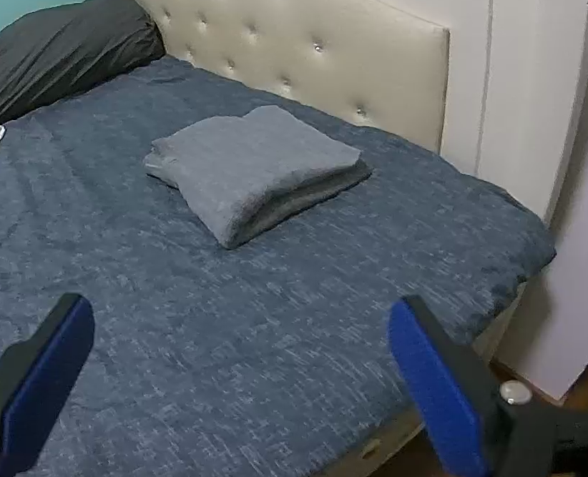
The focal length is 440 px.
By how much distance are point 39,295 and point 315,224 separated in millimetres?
389

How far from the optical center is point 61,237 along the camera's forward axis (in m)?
0.62

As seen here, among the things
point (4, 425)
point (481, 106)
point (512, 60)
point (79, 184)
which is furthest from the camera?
point (79, 184)

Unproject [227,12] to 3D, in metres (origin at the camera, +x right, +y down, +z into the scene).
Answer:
(-0.139, -0.496, 0.871)

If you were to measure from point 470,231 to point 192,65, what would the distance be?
34.31 inches

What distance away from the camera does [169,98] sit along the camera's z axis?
97.3 centimetres

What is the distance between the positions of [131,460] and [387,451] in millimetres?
334

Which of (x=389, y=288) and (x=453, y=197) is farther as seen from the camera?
(x=453, y=197)

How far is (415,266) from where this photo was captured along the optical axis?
0.50m

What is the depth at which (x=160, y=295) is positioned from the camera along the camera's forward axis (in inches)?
20.18

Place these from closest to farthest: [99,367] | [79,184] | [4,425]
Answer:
[4,425], [99,367], [79,184]

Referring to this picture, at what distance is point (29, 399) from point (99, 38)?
1.22 m

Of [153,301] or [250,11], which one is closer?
[153,301]

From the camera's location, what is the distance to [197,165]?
2.126 feet

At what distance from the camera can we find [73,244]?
606mm

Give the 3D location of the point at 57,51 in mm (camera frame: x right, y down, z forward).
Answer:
(-632, -495, 981)

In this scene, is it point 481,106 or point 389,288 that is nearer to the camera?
point 389,288

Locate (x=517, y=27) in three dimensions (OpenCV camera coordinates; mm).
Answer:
(294, -254, 462)

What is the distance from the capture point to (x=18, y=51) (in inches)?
37.26

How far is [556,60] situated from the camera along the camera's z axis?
434 millimetres

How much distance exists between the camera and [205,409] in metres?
0.39

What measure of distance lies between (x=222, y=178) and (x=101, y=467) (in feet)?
1.32

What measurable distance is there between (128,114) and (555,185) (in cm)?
88.2
